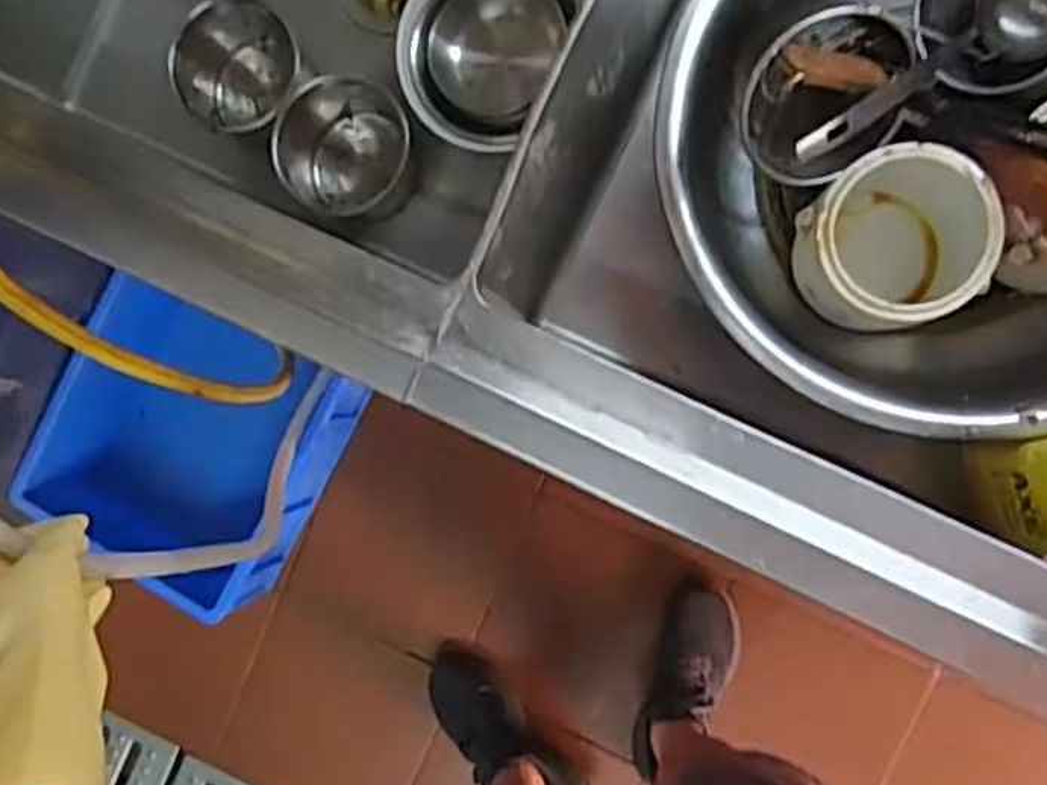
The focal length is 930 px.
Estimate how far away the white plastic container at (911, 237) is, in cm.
73.3
